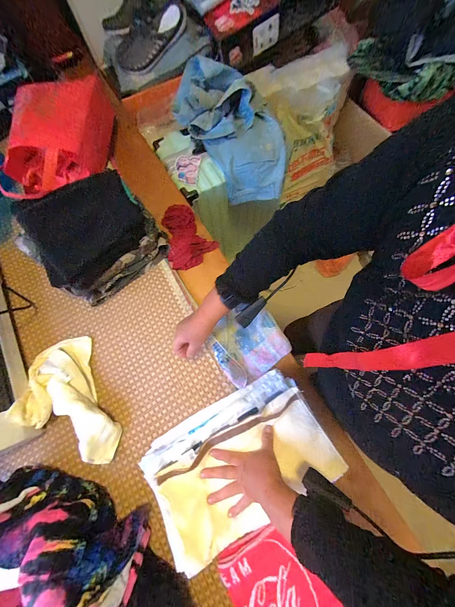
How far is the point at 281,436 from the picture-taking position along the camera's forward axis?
1.491ft

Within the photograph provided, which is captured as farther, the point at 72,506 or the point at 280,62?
the point at 280,62

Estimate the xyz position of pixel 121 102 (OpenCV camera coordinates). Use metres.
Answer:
(-0.357, -0.674, 0.787)

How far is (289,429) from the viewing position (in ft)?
1.499

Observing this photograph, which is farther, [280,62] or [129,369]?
[280,62]

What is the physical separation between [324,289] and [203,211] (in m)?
0.527

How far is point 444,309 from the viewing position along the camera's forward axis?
0.170m

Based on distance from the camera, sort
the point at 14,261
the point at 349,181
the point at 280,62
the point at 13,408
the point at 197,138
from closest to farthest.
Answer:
the point at 349,181
the point at 13,408
the point at 14,261
the point at 197,138
the point at 280,62

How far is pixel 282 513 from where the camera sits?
336mm

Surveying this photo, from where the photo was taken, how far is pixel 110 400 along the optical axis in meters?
0.561

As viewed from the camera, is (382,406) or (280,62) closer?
(382,406)

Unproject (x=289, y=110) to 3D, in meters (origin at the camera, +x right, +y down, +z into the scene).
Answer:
(0.256, -0.800, 0.972)

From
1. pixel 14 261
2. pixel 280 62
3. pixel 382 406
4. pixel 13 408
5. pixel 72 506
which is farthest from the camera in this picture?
pixel 280 62

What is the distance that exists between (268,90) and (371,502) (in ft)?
4.278

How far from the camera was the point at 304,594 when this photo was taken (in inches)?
16.04

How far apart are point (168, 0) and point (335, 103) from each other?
2.344ft

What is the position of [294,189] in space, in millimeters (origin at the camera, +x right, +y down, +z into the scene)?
(363, -615, 1272)

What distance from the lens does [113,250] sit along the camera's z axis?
58.6 centimetres

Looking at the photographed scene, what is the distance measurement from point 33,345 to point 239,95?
900mm

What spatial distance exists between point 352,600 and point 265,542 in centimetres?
21.4

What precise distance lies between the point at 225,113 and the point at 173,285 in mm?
579

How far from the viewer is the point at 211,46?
0.834 meters

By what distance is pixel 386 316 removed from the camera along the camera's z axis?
0.731 ft
